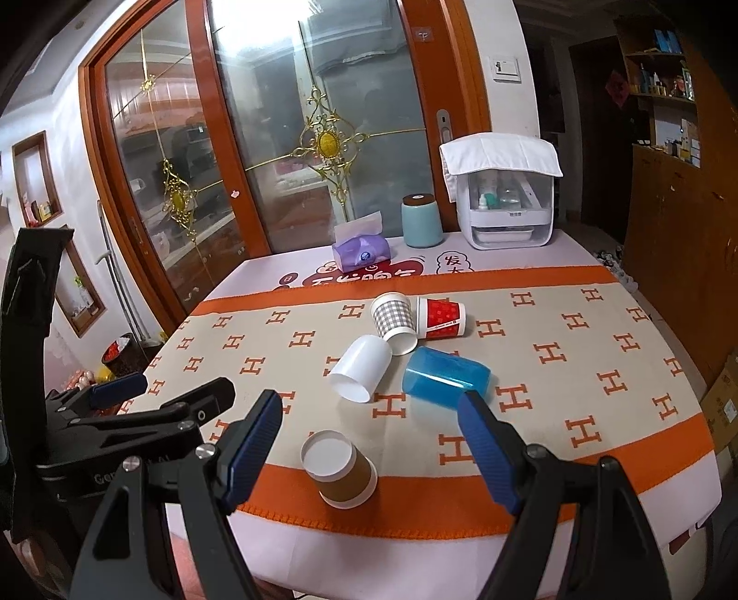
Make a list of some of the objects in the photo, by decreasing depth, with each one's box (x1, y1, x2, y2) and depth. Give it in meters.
1. trash can: [141, 338, 164, 366], 1.308 m
2. light blue canister: [401, 194, 443, 248], 0.721 m
3. purple tissue pack: [332, 234, 391, 273], 0.704 m
4. white plastic storage box: [440, 132, 562, 249], 0.593 m
5. white towel: [440, 132, 563, 202], 0.536 m
6. checkered paper cup: [370, 292, 418, 356], 0.444 m
7. red paper cup: [417, 297, 466, 339], 0.429 m
8. white cup: [327, 335, 393, 403], 0.364 m
9. blue plastic cup: [402, 347, 491, 409], 0.338 m
10. brown paper cup: [301, 430, 378, 510], 0.237 m

